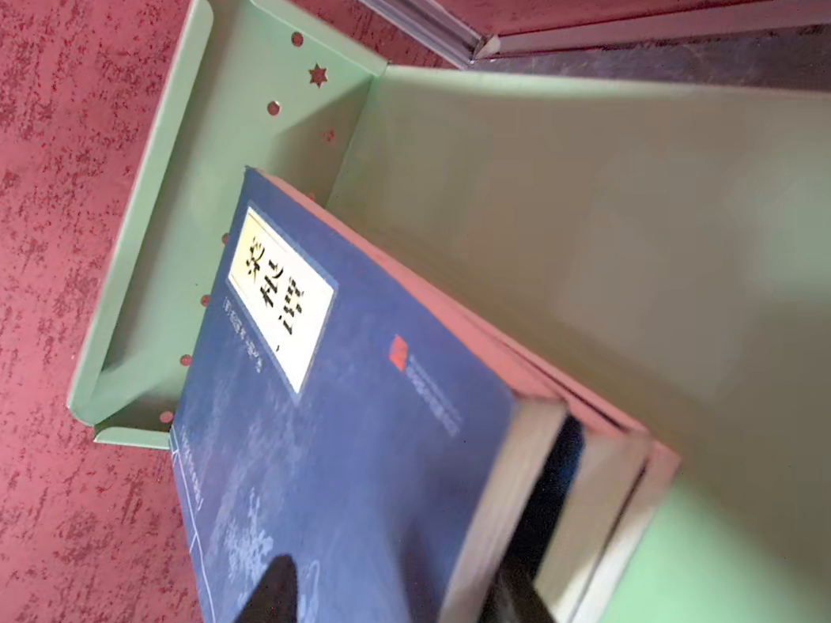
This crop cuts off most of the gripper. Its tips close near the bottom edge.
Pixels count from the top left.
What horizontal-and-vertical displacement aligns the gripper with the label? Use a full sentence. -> To face the label head-on, the hand should translate 3.5 centimeters to the left and 0.7 centimeters up.
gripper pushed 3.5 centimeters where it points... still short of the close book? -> No
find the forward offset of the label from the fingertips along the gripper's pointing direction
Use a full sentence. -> Along the gripper's pointing direction, the label lies ahead of the fingertips by 9.6 centimeters.
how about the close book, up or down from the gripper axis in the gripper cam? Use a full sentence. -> In image space, the end effector points at the close book after moving up.
